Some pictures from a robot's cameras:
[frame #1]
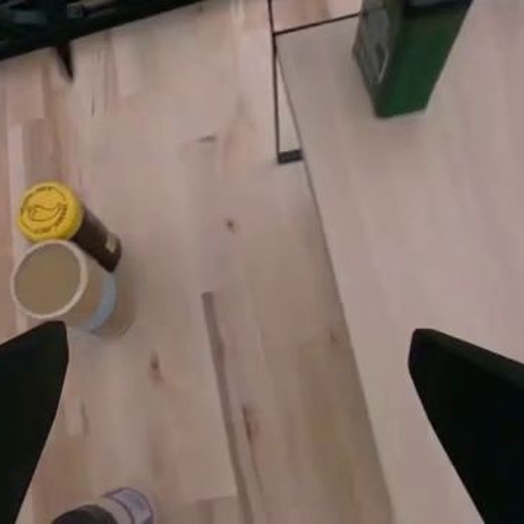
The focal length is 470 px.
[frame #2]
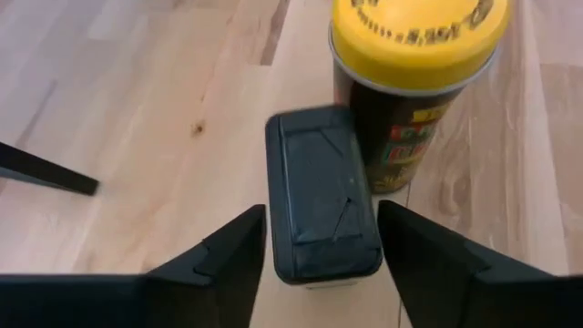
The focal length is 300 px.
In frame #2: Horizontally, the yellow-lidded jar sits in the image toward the right.
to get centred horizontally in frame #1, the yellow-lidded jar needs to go right.
